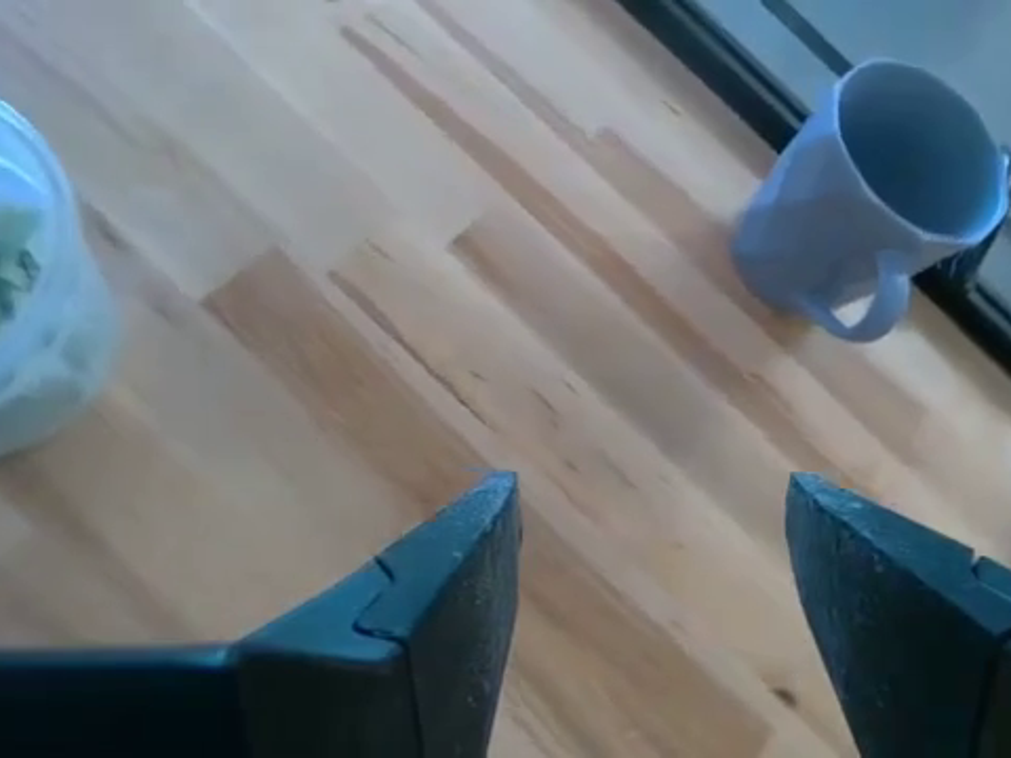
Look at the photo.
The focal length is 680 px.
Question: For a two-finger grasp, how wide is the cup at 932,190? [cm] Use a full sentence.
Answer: A grasp on the cup at 932,190 requires a jaw opening of about 7.8 cm.

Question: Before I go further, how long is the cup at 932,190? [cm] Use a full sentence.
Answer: Based on the photo, the length of the cup at 932,190 is estimated at 11.5 cm.

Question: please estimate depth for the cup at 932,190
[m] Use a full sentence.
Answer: The cup at 932,190 sits 0.316 m from the camera.

